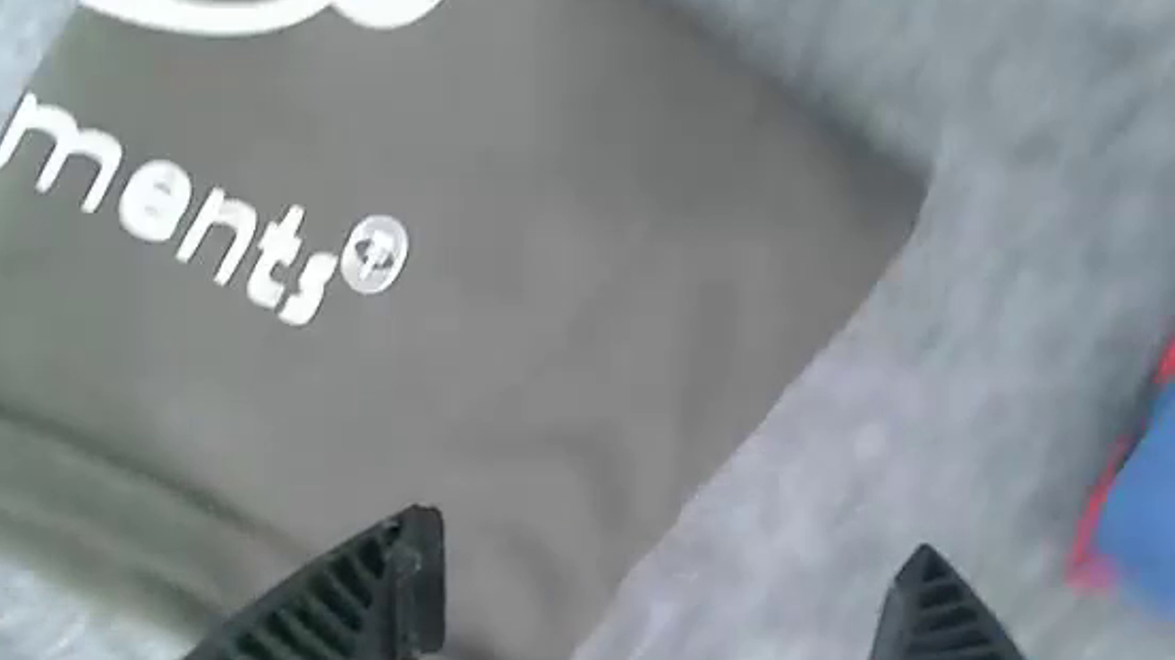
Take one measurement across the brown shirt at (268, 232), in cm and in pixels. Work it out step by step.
Real size ≈ 16.9 cm
Endpoints: (24, 92), (701, 481)
Apparent size = √((701 - 24)² + (481 - 92)²) = 781 px
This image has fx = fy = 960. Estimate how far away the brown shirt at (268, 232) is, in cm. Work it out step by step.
Depth = focal length · real size / apparent size = 960 · 16.9 / 781 = 20.8 cm
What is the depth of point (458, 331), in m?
0.213
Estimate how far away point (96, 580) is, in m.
0.237
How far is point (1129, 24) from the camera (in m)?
0.188
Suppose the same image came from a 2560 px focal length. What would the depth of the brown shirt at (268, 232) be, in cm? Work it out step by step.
Depth = focal length · real size / apparent size = 2560 · 16.9 / 781 = 55.4 cm
